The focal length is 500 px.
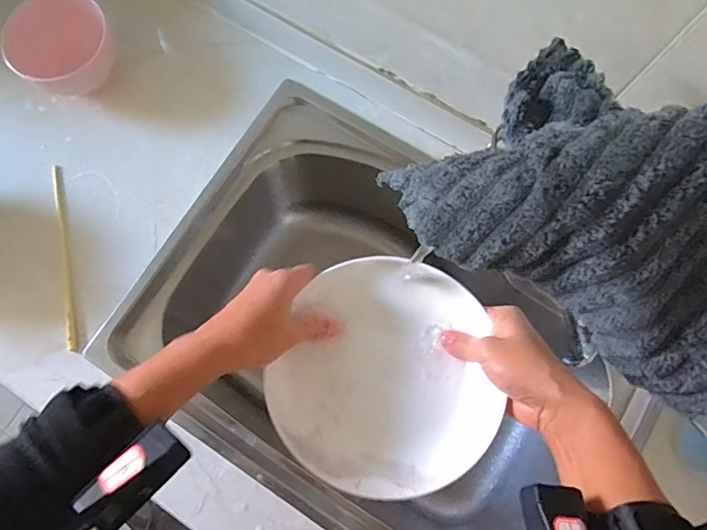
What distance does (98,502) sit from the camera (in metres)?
0.293

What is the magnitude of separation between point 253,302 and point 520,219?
0.737 feet

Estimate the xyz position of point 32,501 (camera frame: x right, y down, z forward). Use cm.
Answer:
(-20.0, 14.8, 29.7)

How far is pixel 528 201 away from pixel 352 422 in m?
0.261

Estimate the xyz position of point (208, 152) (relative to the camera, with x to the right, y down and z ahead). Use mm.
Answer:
(-185, -144, 622)

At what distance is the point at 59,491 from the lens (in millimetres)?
308

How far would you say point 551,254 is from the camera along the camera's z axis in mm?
273

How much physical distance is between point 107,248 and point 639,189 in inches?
21.52

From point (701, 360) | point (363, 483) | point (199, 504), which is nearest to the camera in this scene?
point (701, 360)

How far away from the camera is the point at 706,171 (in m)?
0.234

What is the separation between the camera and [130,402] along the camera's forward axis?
340 millimetres

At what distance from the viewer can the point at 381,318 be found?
0.474 meters

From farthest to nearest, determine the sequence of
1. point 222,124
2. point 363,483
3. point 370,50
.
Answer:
point 222,124 → point 370,50 → point 363,483

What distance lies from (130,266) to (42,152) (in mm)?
194

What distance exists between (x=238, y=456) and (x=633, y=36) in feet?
1.733

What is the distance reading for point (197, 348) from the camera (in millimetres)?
369

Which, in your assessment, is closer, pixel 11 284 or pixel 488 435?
pixel 488 435

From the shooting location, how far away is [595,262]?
0.853 ft

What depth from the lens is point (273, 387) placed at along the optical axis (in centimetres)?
44.1

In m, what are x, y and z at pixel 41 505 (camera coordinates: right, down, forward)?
(-0.197, 0.152, 0.300)

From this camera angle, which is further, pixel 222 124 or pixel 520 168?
pixel 222 124

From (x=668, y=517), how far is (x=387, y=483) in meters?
0.182
